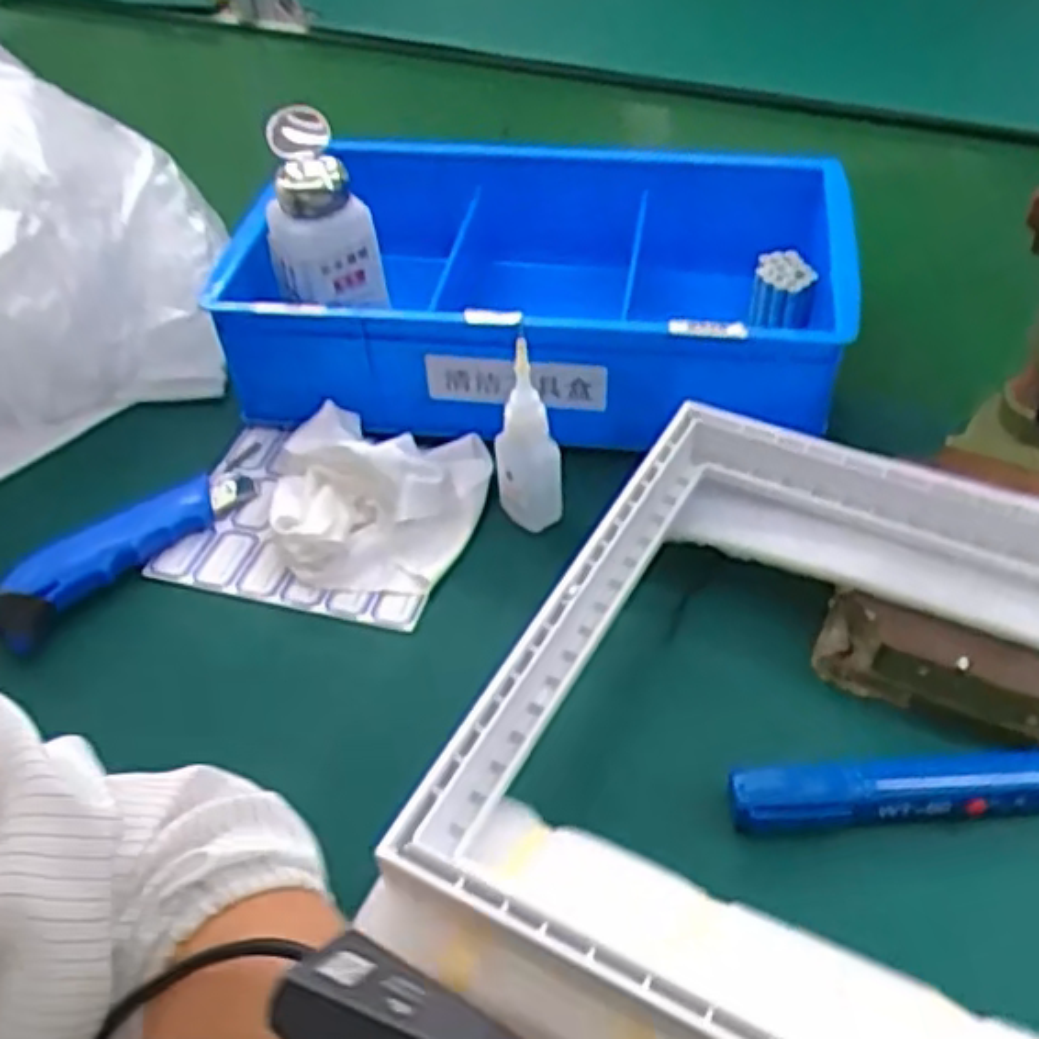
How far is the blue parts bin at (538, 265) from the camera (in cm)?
66.1
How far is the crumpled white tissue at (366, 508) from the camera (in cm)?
56.8
